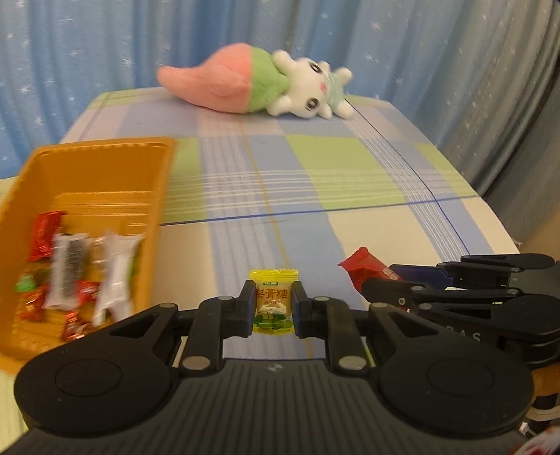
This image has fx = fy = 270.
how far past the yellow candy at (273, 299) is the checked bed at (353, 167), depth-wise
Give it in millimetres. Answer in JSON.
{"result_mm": 271}
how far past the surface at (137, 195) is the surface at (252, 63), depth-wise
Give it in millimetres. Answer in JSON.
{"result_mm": 88}
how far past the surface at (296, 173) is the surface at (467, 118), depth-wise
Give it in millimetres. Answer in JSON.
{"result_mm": 564}
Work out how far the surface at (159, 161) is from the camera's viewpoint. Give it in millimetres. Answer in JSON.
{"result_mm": 283}
